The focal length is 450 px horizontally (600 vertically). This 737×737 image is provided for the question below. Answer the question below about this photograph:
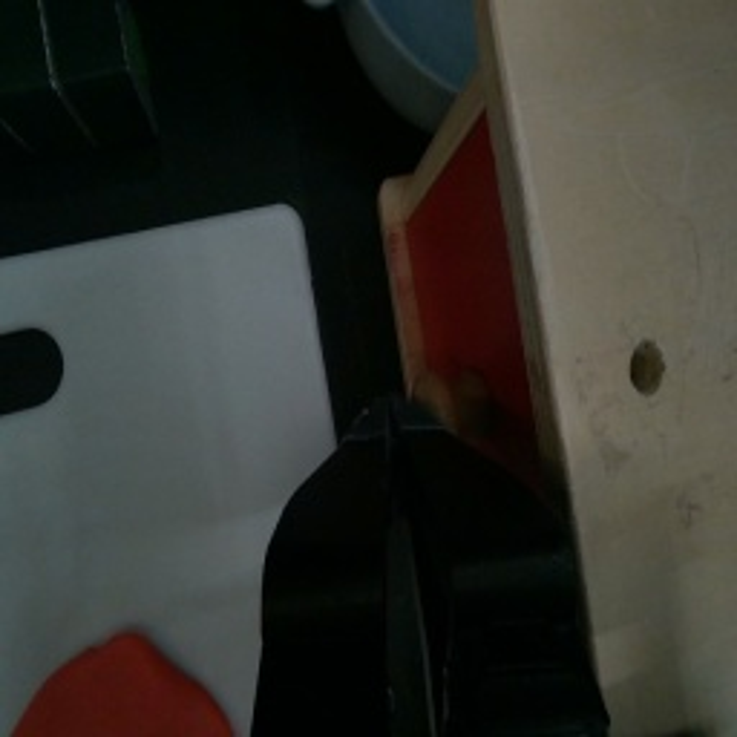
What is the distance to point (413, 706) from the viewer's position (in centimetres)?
20.1

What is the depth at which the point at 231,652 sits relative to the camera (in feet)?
0.626

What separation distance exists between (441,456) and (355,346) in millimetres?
113

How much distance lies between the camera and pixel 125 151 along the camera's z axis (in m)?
0.196

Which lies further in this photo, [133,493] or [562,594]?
[133,493]

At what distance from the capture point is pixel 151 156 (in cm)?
19.8

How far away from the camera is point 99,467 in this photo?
186 millimetres

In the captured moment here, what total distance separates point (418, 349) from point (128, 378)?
0.125 meters

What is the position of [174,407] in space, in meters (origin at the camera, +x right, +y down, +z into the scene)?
(-0.082, 0.012, 0.193)

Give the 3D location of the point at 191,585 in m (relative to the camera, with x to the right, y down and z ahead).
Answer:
(-0.074, 0.069, 0.190)

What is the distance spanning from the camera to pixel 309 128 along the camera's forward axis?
0.214 metres

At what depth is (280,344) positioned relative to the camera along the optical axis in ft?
0.669

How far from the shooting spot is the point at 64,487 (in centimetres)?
18.3

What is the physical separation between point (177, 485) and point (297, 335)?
0.233 feet

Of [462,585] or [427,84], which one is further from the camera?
[427,84]

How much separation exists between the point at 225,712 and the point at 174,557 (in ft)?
0.176

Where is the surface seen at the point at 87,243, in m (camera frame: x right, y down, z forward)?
(-0.119, -0.040, 0.191)

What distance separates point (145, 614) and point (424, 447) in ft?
0.477

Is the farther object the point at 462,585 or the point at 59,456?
the point at 59,456

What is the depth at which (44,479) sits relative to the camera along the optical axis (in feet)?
0.597

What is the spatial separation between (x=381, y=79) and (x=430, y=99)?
22mm
